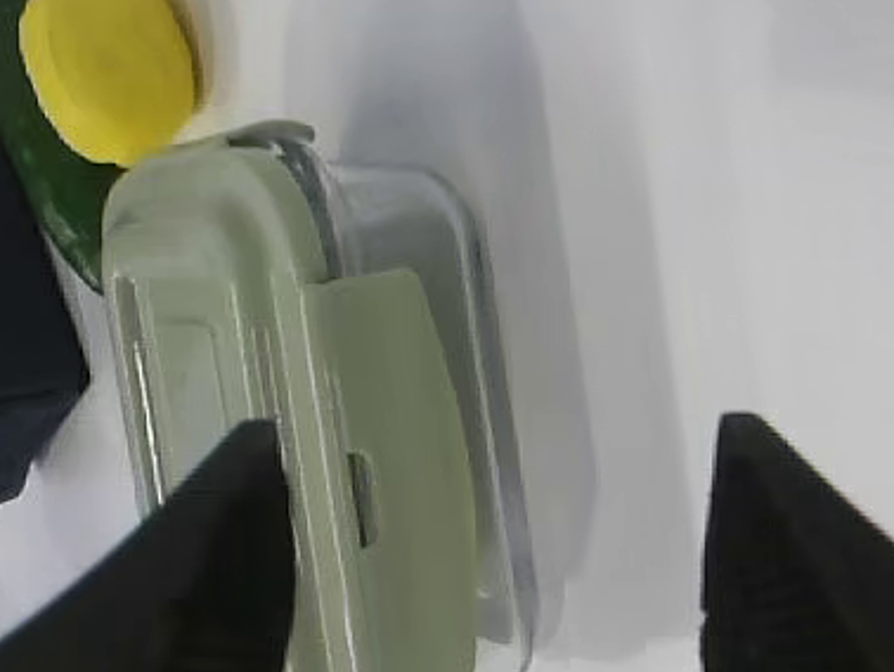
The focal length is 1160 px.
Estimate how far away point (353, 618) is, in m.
0.219
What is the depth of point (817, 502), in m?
0.098
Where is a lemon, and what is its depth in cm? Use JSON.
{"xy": [107, 57], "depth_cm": 33.8}
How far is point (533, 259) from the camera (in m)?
0.246
